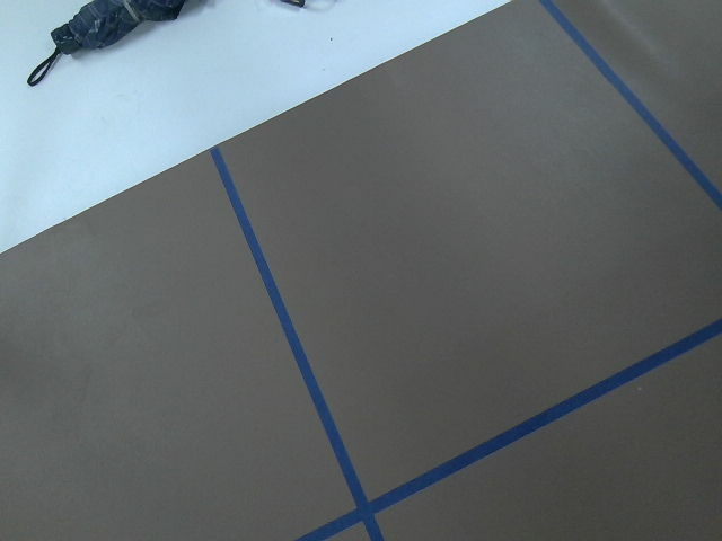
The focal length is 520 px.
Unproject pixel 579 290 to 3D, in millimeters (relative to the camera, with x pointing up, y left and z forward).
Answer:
(-15, -193, 466)

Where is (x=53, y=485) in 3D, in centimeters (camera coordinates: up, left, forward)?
(-19.4, 28.2, 47.8)

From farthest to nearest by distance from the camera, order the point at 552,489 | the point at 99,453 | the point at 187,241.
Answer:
the point at 187,241 > the point at 99,453 > the point at 552,489

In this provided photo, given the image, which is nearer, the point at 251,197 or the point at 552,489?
the point at 552,489

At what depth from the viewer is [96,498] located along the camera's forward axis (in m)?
0.468

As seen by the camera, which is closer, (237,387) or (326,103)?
(237,387)

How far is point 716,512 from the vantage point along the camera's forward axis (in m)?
0.393

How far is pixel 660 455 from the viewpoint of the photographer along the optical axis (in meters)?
0.413

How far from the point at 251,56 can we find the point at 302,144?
27.5 centimetres

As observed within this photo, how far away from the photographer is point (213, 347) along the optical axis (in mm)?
500

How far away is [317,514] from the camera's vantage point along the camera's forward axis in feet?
1.428

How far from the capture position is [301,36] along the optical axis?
753mm

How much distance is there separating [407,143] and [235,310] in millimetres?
244

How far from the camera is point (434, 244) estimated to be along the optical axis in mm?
502

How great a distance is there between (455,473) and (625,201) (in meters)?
0.293

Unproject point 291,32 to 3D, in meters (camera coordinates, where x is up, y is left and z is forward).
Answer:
(0.350, 0.101, 0.758)

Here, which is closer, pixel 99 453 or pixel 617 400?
pixel 617 400

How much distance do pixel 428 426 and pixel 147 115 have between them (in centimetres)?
58.6

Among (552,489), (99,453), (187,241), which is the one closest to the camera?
(552,489)

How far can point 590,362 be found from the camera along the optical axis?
0.444 m

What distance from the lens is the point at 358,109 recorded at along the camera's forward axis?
567 mm

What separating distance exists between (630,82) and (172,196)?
49.0 cm

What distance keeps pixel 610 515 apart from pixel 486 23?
1.645 ft
